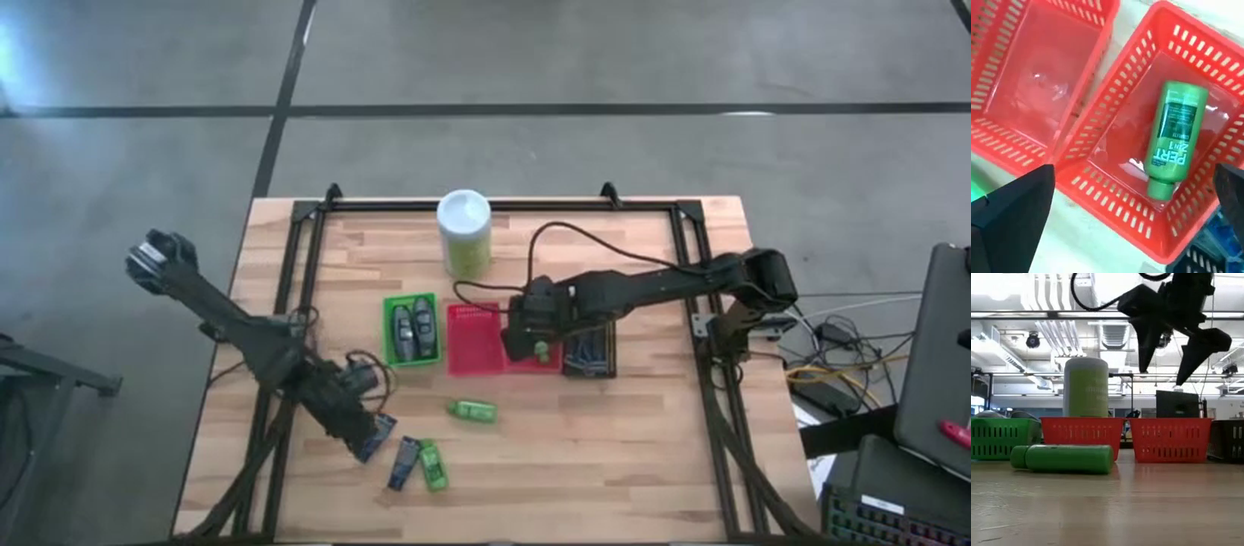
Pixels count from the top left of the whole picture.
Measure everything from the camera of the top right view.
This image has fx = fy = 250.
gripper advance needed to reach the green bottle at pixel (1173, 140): 0.087 meters
